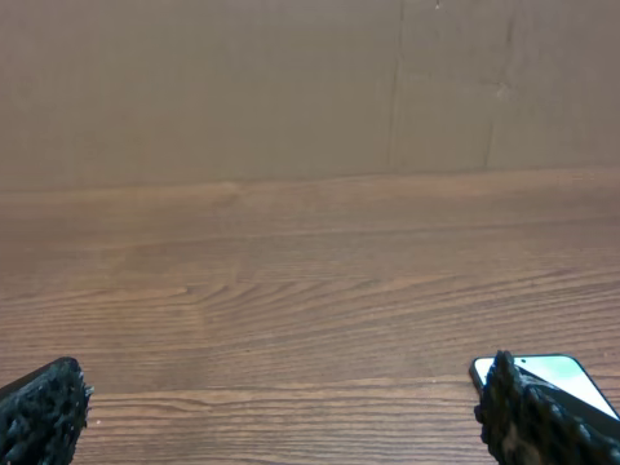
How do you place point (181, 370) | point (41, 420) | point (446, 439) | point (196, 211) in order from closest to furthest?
point (41, 420), point (446, 439), point (181, 370), point (196, 211)

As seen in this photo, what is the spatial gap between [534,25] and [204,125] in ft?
1.475

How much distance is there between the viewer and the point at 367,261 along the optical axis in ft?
1.415

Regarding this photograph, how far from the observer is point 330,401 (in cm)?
28.8

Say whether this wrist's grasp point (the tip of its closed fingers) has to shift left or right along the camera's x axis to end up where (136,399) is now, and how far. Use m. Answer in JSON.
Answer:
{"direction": "left", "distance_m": 0.117}

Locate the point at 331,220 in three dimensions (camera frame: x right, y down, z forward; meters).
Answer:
(0.025, -0.015, 0.509)

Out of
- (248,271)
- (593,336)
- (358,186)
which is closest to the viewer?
(593,336)

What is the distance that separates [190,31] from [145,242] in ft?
0.883

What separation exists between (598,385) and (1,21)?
2.338ft

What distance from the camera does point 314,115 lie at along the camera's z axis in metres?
0.580

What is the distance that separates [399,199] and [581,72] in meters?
0.306

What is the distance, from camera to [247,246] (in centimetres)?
46.2

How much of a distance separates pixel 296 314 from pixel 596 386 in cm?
22.0

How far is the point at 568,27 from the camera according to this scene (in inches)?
21.73

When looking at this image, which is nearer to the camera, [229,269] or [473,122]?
[229,269]

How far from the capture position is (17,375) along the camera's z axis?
307 mm

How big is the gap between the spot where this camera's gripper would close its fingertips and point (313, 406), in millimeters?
206

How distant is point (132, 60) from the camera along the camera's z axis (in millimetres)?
527

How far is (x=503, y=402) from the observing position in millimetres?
92

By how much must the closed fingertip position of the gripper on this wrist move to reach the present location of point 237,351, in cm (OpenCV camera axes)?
(-5.2, 6.0, 23.2)

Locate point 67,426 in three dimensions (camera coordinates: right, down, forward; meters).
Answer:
(-0.051, 0.041, 0.086)

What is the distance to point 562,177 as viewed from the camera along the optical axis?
60.6cm

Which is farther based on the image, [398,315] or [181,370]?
[398,315]

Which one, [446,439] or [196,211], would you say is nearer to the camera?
[446,439]

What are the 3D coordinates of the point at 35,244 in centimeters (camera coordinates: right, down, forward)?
(-32.0, 1.4, 47.2)

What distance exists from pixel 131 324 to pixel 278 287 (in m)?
0.134

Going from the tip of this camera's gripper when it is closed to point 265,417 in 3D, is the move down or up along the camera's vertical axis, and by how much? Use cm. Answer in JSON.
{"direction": "down", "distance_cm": 8.9}
